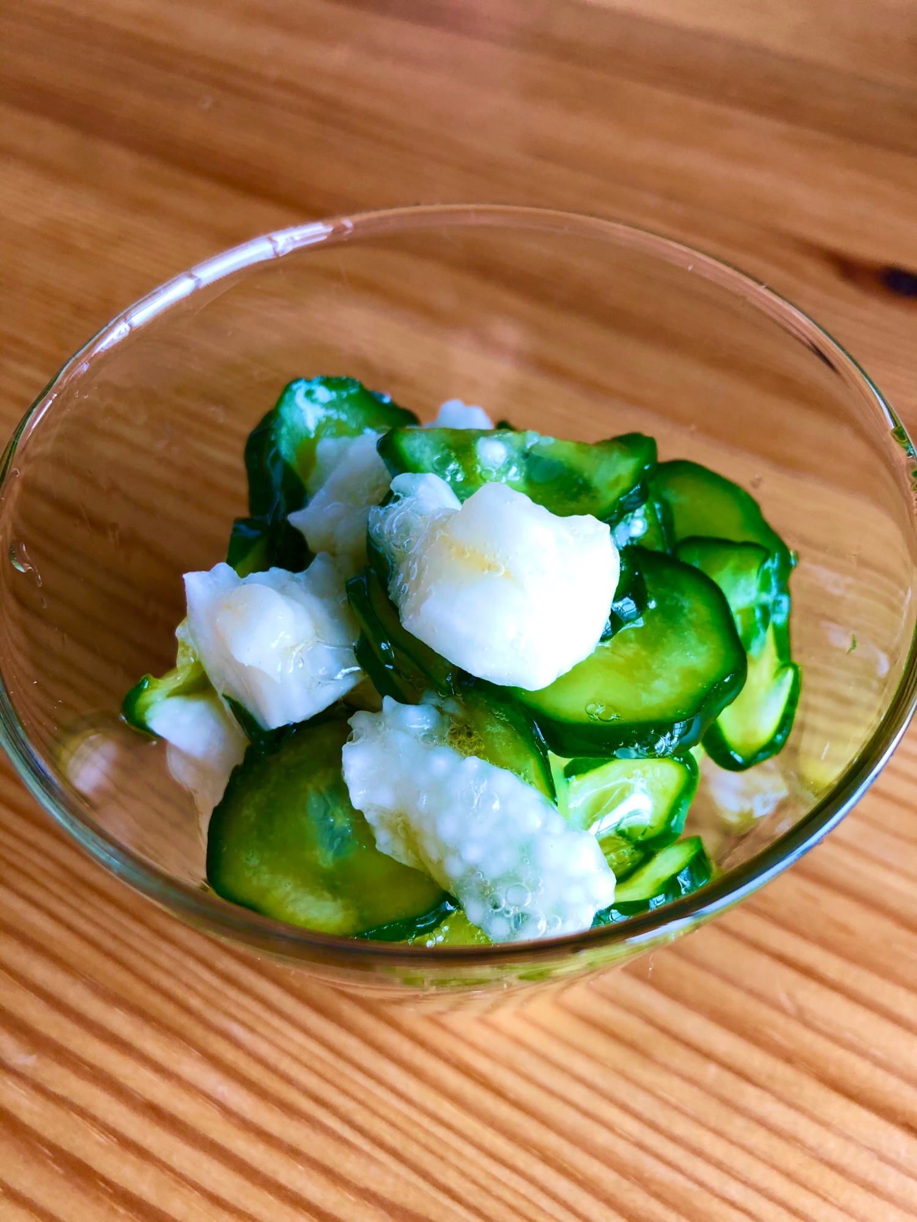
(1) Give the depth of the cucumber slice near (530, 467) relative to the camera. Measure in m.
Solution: 0.197 m
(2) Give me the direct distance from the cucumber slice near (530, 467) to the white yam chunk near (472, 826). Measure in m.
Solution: 0.052 m
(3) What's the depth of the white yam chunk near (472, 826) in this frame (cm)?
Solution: 16.5 cm
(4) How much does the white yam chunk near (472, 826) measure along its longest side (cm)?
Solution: 3.3 cm
